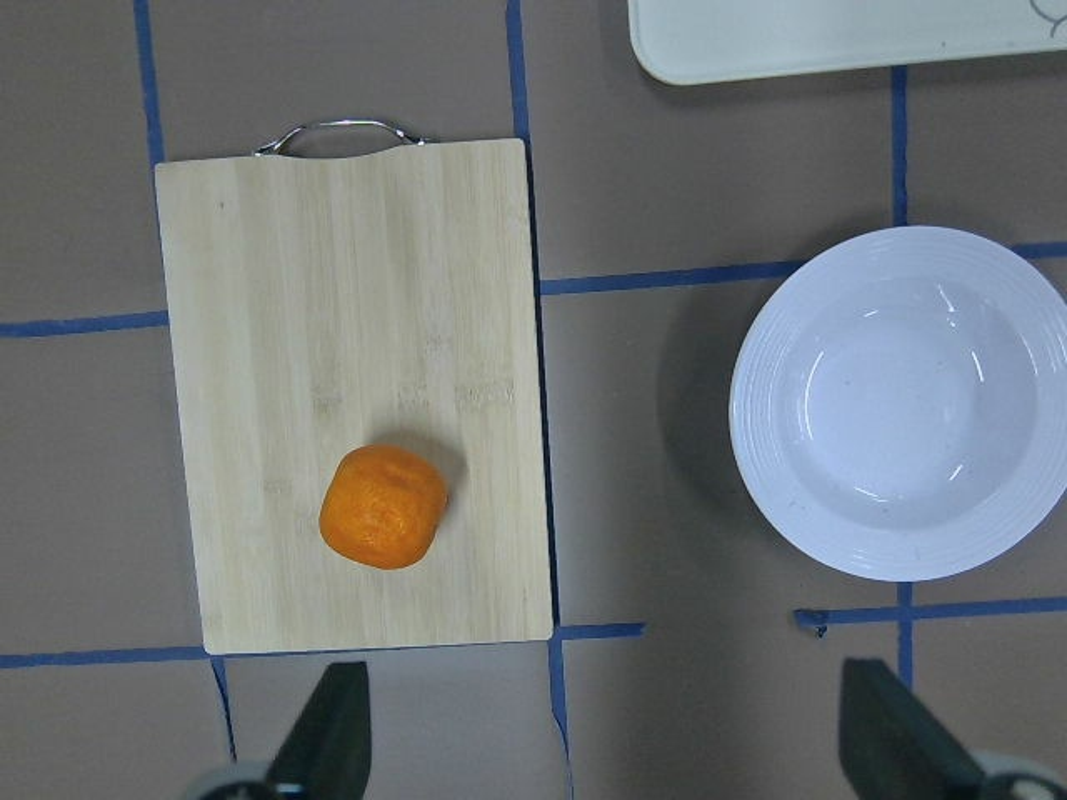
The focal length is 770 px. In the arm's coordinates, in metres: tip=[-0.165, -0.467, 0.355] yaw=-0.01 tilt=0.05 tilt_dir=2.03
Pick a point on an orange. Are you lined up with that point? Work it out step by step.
Orange: at (382, 507)
Going straight down, the gripper lands at: (572, 450)
Offset right in the image ≈ -0.112 m
Offset up in the image ≈ -0.021 m
Image right, in the arm's axes = (cos(yaw), sin(yaw)) = (cos(-0.01), sin(-0.01)) = (1.000, -0.010)
Image up, in the arm's axes = (-sin(yaw), cos(yaw)) = (0.010, 1.000)
Move = offset right × image right + offset up × image up = -0.112 × (1.000, -0.010) + (-0.021) × (0.010, 1.000) = (-0.112, -0.020) m
New position = tip + move = (-0.165, -0.467) + (-0.112, -0.020) = (-0.277, -0.487) m
Length of the move = √((-0.112)² + (-0.020)²) = 0.114 m
Lined up (within 0.02 m)? 0.114 ≥ 0.02, so no
